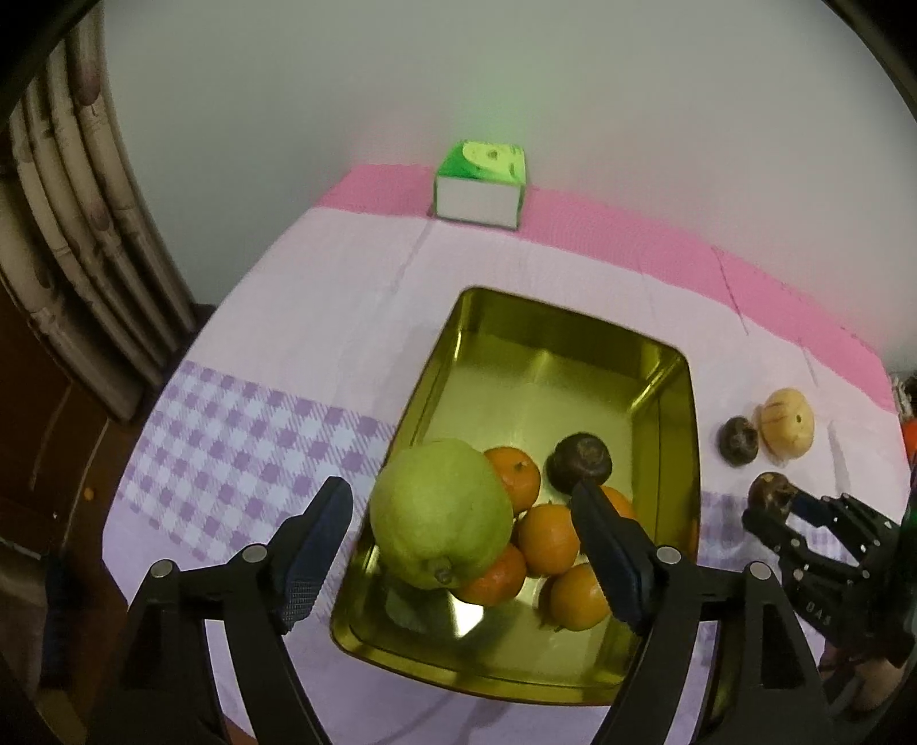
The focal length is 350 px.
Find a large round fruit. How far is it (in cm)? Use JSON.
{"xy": [441, 510], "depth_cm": 12.4}
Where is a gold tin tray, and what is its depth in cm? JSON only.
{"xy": [523, 373], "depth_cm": 26.0}
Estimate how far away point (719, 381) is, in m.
0.276
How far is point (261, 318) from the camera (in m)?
0.273
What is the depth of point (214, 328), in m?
0.264
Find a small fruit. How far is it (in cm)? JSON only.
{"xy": [514, 466], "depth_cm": 18.6}
